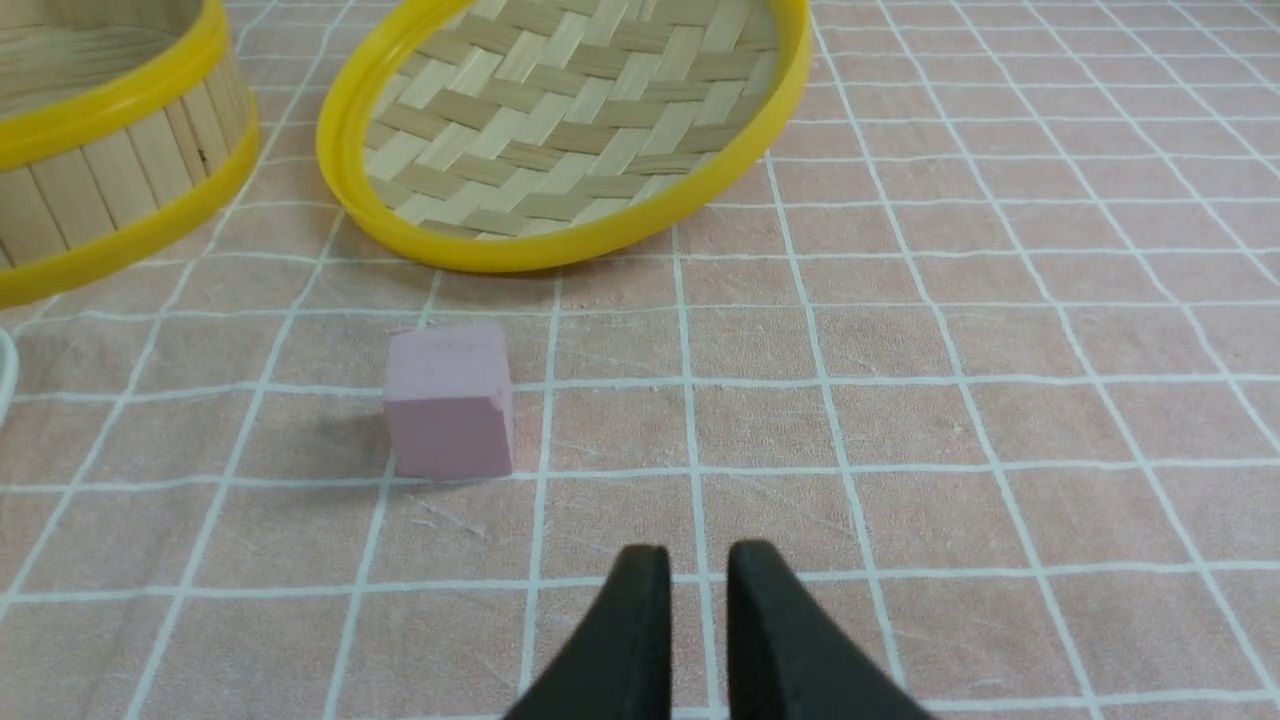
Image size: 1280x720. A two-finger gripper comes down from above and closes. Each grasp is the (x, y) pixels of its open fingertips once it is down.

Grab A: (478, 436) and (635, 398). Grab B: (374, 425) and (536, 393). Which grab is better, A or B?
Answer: B

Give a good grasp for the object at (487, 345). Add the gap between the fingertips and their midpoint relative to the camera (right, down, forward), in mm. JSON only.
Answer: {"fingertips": [[368, 427], [548, 418]], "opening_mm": 56, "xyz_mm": [-63, 15, 286]}

